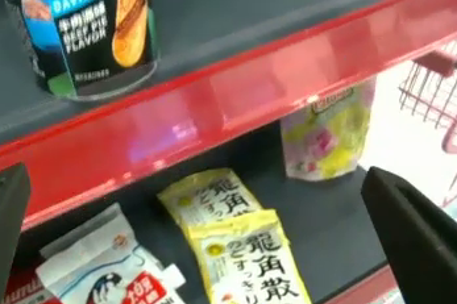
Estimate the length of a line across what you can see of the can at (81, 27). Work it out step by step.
True span: about 6.1 cm
Edges: (17, 27), (154, 27)
Span in pixels = 154 - 17 = 137 px
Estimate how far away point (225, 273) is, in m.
0.58
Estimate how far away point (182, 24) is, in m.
0.24
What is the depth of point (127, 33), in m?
0.19
